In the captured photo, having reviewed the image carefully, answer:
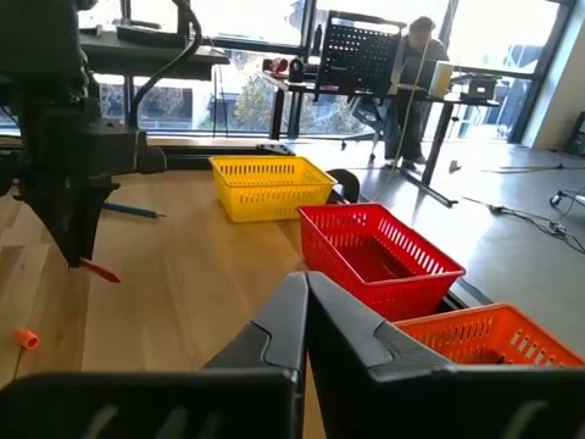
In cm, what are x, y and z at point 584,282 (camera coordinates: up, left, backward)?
(-34.8, -161.5, -225.5)

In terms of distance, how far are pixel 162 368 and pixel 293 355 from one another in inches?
10.35

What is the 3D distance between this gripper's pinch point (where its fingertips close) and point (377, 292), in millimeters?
240

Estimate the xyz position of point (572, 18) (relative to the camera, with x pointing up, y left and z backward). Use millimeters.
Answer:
(2253, -3135, -4573)

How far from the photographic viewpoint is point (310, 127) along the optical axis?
367.0 cm

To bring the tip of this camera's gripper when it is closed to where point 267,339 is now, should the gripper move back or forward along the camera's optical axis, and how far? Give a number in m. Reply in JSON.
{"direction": "back", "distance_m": 0.043}

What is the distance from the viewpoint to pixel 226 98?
11.239 ft

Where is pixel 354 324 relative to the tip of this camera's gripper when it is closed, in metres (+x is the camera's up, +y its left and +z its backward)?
(0.000, -0.006, 0.037)

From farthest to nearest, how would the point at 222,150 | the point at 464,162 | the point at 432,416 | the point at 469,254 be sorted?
1. the point at 464,162
2. the point at 469,254
3. the point at 222,150
4. the point at 432,416

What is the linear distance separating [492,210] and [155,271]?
3149 mm

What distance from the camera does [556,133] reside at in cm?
502.6

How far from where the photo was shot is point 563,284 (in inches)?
86.97

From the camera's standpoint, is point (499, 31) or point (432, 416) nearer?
point (432, 416)

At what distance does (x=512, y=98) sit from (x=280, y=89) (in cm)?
373.2

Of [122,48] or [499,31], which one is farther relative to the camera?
[499,31]

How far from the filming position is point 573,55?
463.1 centimetres

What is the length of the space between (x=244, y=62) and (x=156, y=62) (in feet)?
8.392

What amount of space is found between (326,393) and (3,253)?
1.386 feet

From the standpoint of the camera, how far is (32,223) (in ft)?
1.439

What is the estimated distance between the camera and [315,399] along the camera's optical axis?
0.941ft

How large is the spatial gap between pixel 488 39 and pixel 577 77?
128.2 cm

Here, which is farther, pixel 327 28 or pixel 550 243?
pixel 550 243

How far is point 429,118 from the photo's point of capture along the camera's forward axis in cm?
390.0

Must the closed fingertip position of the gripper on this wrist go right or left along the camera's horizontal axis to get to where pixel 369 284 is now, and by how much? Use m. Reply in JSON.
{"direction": "right", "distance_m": 0.058}

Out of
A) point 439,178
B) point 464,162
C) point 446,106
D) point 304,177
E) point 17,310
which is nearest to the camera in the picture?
point 17,310

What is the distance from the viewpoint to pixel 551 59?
475.5 centimetres

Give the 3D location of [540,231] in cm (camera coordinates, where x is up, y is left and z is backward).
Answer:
(-8.1, -172.8, -283.1)
